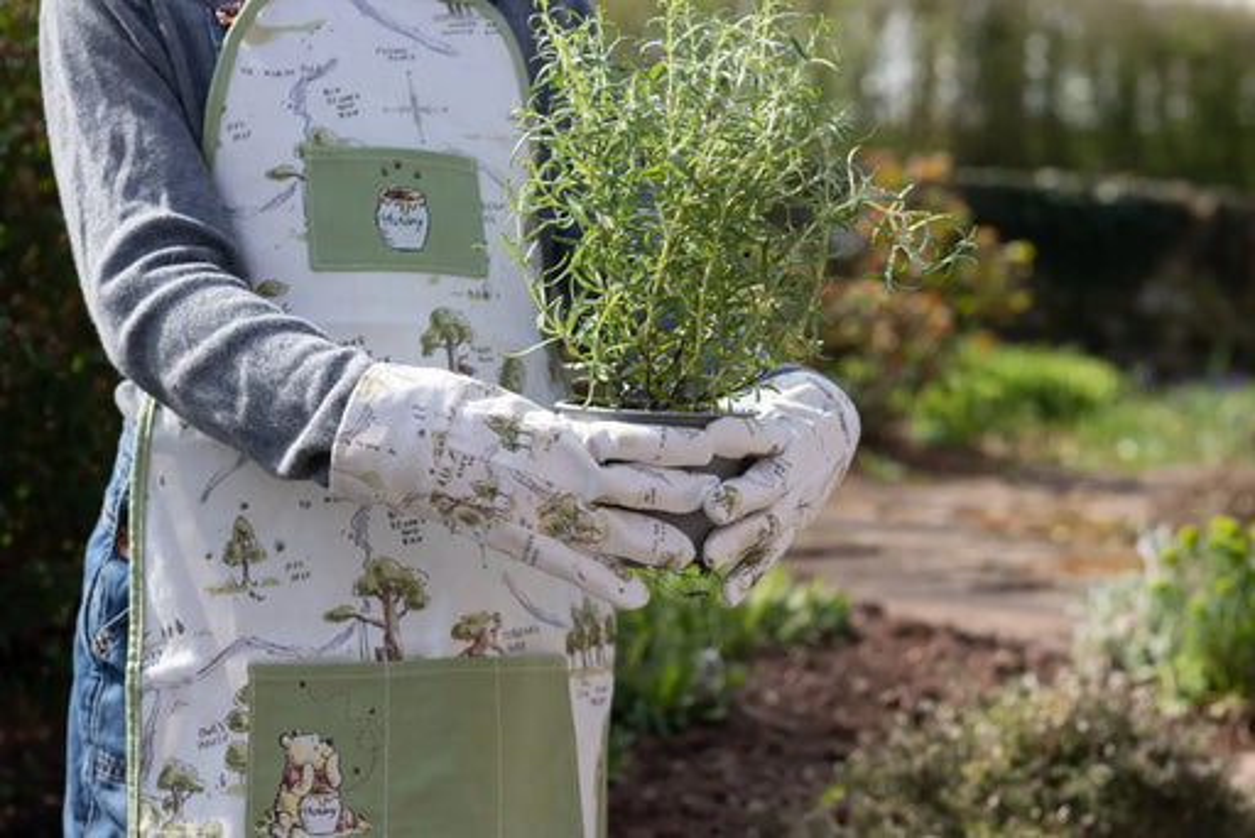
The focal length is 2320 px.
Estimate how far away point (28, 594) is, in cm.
243.7
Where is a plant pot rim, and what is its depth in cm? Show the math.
Position in the image: (645, 415)
Edges: (555, 407), (751, 415)
Apparent span = √((751 − 555)² + (415 − 407)²) = 196 px
Real span ≈ 12.7 cm
Distance = focal length × real span ÷ apparent span = 2320 × 12.7 ÷ 196 = 150.3 cm
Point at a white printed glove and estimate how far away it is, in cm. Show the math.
Position in the image: (523, 476)
Edges: (341, 422), (690, 540)
Apparent span = √((690 − 341)² + (540 − 422)²) = 368 px
Real span ≈ 23.1 cm
Distance = focal length × real span ÷ apparent span = 2320 × 23.1 ÷ 368 = 145.6 cm
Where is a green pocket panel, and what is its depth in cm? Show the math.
Position in the image: (393, 211)
Edges: (307, 194), (481, 229)
Apparent span = √((481 − 307)² + (229 − 194)²) = 177 px
Real span ≈ 12.9 cm
Distance = focal length × real span ÷ apparent span = 2320 × 12.9 ÷ 177 = 169.1 cm
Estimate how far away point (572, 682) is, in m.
1.753
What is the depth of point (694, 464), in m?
1.485
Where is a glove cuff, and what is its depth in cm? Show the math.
Position in the image: (393, 432)
Edges: (349, 498), (437, 368)
Apparent span = √((437 − 349)² + (498 − 368)²) = 157 px
Real span ≈ 9.9 cm
Distance = focal length × real span ÷ apparent span = 2320 × 9.9 ÷ 157 = 146.3 cm
